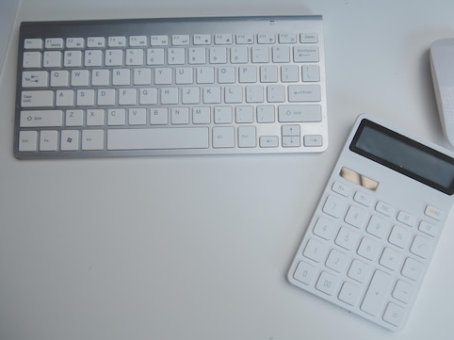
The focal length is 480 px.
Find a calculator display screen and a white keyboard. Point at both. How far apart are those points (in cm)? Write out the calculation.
Calculator display screen: pixel (408, 156), depth ~ 42.9 cm
White keyboard: pixel (170, 87), depth ~ 44.8 cm
Gap in the image plane ~ 22.6 cm
Depth gap = 44.8 - 42.9 = 1.9 cm
Straight-line distance = sqrt(gap in the image plane**2 + depth gap**2) = sqrt(22.6**2 + 1.9**2) = 22.7 cm
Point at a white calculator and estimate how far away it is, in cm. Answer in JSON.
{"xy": [378, 222], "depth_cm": 41.7}
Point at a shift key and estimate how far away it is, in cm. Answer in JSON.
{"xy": [40, 119], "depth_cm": 44.3}
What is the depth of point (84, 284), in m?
0.417
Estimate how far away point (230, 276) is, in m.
0.417
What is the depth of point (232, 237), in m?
0.425
